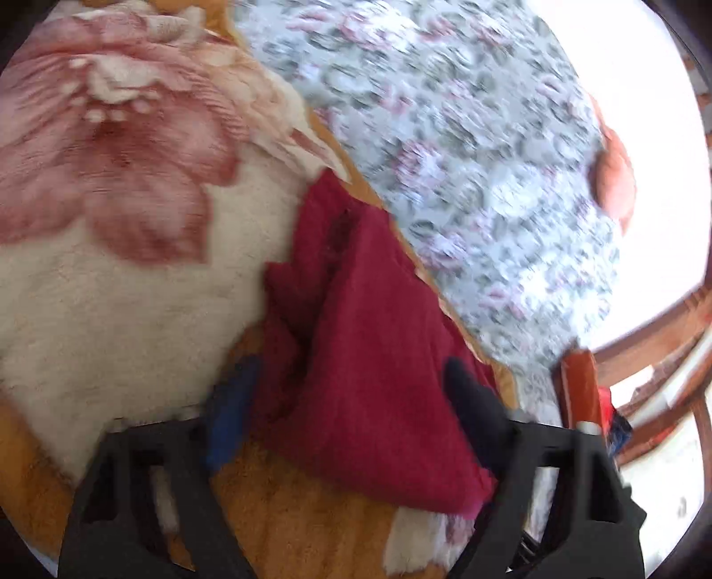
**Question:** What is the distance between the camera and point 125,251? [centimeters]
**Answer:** 7.6 cm

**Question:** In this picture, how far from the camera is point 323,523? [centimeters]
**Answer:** 10.0 cm

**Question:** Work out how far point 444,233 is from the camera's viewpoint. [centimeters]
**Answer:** 44.2 cm

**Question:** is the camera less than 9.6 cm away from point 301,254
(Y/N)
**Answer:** N

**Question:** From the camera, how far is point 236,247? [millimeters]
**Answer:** 127 mm

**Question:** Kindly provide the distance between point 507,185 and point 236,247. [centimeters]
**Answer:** 49.0 cm

